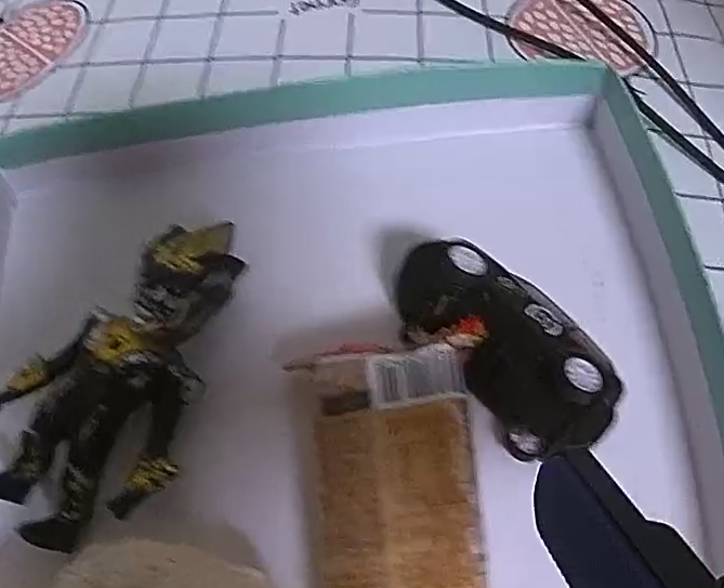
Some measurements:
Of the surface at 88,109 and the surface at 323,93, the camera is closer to the surface at 323,93.
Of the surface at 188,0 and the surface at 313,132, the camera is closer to the surface at 313,132.
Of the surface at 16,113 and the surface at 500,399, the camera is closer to the surface at 500,399.
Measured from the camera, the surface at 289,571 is 0.17m away.
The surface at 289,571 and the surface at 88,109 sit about 0.20m from each other.
